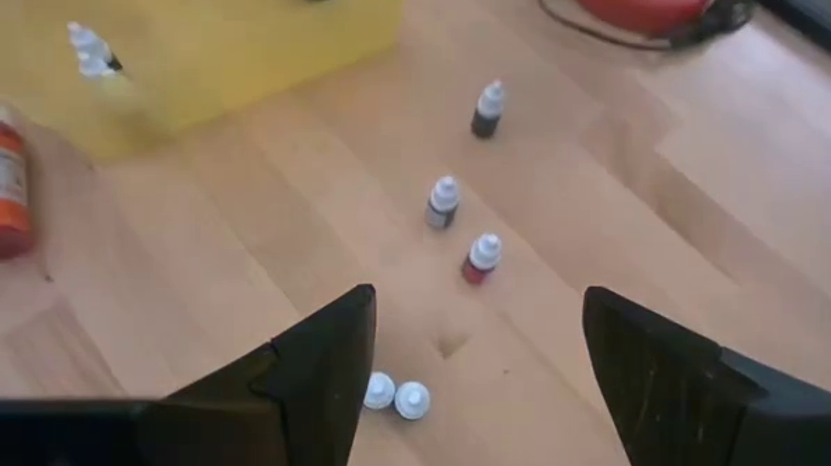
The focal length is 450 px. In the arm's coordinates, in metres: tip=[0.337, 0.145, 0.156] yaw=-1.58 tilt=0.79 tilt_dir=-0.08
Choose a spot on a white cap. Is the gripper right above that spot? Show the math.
White cap: at (412, 394)
Where the gripper would land: (440, 377)
Error right in the image ≈ -0.017 m
Error up in the image ≈ -0.012 m
Image right, in the arm's axes = (cos(yaw), sin(yaw)) = (cos(-1.58), sin(-1.58)) = (-0.009, -1.000)
Image up, in the arm's axes = (-sin(yaw), cos(yaw)) = (1.000, -0.009)
Move = error right * image right + error up * image up = -0.017 * (-0.009, -1.000) + (-0.012) * (1.000, -0.009) = (-0.012, 0.017) m
Target = tip + move = (0.337, 0.145) + (-0.012, 0.017) = (0.325, 0.162) m
Length of the move = sqrt((-0.012)^2 + 0.017^2) = 0.021 m
Lined up (within 0.02 m)? 0.021 >= 0.02, so no
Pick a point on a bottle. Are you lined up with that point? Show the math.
Bottle: at (443, 196)
Where the gripper would land: (440, 377)
Error right in the image ≈ -0.001 m
Error up in the image ≈ 0.100 m
Image right, in the arm's axes = (cos(yaw), sin(yaw)) = (cos(-1.58), sin(-1.58)) = (-0.009, -1.000)
Image up, in the arm's axes = (-sin(yaw), cos(yaw)) = (1.000, -0.009)
Move = error right * image right + error up * image up = -0.001 * (-0.009, -1.000) + 0.100 * (1.000, -0.009) = (0.100, 0.000) m
Target = tip + move = (0.337, 0.145) + (0.100, 0.000) = (0.437, 0.145) m
Length of the move = sqrt(0.100^2 + 0.000^2) = 0.100 m
Lined up (within 0.02 m)? 0.100 >= 0.02, so no
